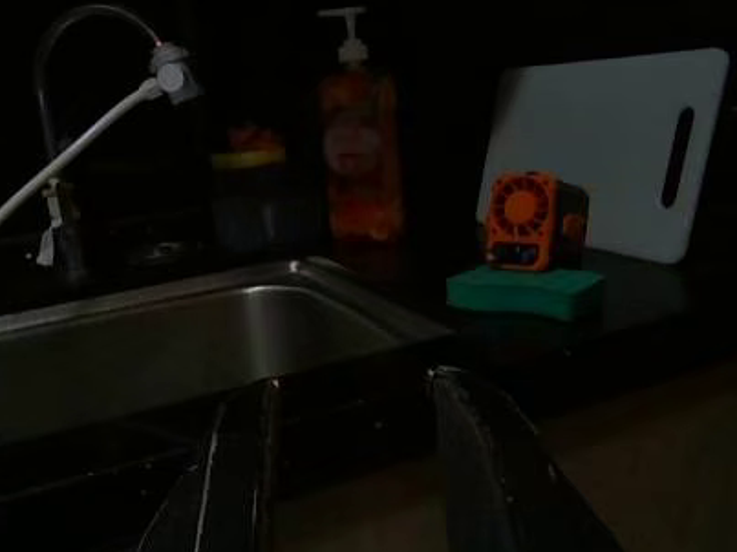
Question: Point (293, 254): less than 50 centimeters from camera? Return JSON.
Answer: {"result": false}

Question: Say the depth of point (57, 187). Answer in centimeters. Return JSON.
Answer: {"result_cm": 82.1}

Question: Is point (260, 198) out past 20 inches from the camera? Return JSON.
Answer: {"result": true}

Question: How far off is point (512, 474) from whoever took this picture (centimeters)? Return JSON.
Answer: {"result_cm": 8.2}

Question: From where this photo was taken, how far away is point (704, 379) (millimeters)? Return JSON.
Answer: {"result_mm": 649}

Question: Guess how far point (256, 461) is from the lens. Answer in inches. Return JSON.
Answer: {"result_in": 3.2}

